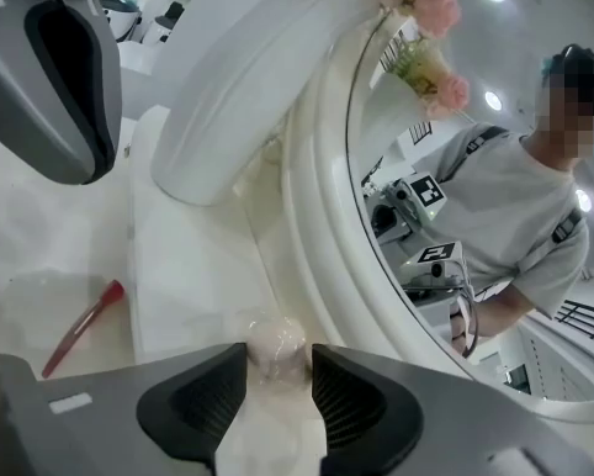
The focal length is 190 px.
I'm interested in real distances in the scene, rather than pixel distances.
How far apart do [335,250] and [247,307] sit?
8.7 cm

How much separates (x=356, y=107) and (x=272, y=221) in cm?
14.6

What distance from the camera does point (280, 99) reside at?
130mm

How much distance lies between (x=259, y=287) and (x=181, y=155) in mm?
137

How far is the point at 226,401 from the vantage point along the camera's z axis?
0.071m

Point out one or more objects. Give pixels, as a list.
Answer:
- thin red makeup stick (81,326)
- pale pink makeup sponge (277,344)

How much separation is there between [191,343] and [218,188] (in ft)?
0.452

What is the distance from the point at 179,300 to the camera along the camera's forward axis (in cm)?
11.0

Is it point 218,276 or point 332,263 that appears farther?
point 218,276

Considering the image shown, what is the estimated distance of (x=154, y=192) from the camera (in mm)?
144

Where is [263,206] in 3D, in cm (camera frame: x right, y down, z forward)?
(-3.4, -3.2, 18.6)

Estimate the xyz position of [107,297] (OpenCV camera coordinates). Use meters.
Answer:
(-0.182, 0.056, 0.123)

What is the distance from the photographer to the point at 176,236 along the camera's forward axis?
0.138 metres

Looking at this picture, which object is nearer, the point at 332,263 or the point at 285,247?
the point at 332,263

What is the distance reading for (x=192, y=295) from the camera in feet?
0.392

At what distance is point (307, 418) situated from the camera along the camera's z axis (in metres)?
0.115

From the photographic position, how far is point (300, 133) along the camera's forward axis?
148mm
